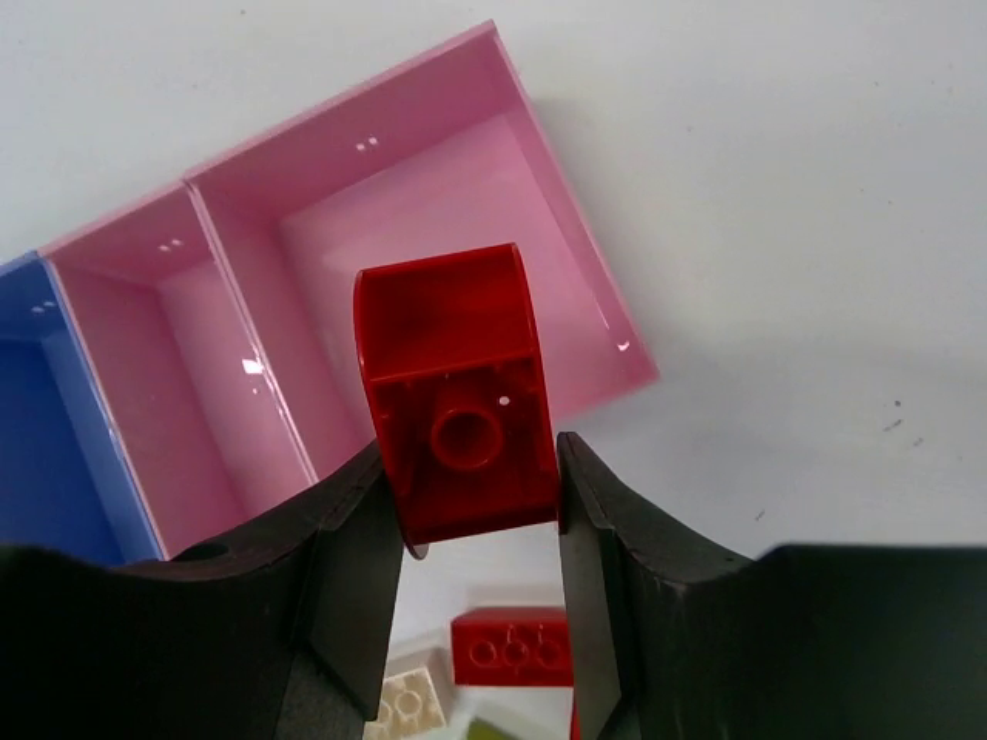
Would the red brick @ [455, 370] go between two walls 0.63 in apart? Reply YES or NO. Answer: NO.
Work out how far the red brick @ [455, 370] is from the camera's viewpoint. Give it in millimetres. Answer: The camera is 113 mm from the red brick @ [455, 370].
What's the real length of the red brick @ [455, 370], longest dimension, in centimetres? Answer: I'd put the red brick @ [455, 370] at 5.7 cm.
